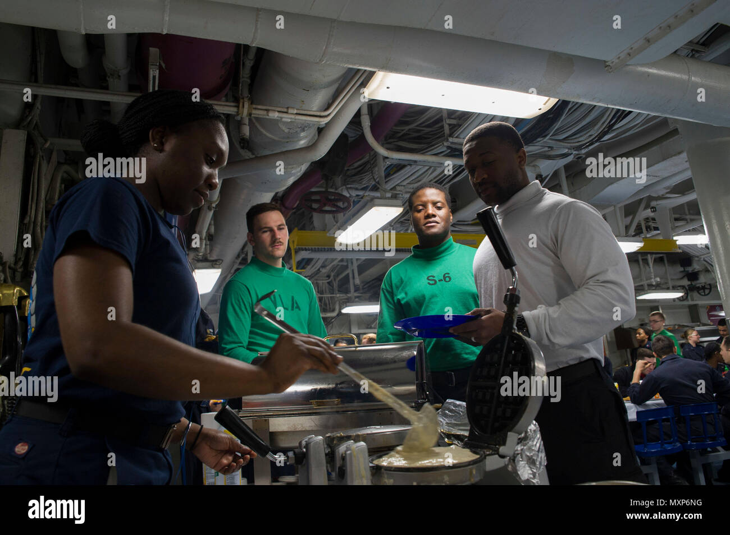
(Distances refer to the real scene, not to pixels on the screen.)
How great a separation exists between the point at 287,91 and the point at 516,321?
223cm

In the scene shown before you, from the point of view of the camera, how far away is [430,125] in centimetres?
462

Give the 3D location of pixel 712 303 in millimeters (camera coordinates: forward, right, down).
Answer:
(12961, 9285, 952)

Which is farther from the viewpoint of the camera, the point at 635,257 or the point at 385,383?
the point at 635,257

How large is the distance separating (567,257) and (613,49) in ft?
5.19

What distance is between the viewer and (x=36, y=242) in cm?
287

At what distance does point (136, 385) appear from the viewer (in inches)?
30.8

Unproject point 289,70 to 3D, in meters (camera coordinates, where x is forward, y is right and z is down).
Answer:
(2.80, -0.44, -1.14)

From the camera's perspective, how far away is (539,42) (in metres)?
2.38

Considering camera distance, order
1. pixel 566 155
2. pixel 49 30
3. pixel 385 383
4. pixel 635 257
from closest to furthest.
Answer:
pixel 385 383
pixel 49 30
pixel 566 155
pixel 635 257

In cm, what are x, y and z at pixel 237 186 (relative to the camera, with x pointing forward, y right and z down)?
(446, -117, -74)

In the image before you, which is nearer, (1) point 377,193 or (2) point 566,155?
(2) point 566,155

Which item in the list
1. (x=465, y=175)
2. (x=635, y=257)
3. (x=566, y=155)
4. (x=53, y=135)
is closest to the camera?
(x=53, y=135)

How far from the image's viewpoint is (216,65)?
9.38ft

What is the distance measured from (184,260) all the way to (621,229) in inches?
271

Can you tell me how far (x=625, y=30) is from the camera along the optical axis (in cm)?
233

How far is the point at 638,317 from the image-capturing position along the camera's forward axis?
13.4 meters

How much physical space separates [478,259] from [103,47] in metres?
3.20

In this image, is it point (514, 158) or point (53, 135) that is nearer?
point (514, 158)

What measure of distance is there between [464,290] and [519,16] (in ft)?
4.22

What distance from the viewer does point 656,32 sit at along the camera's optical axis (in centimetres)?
237

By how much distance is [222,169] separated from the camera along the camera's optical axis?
338 cm

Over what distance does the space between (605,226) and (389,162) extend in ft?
12.5
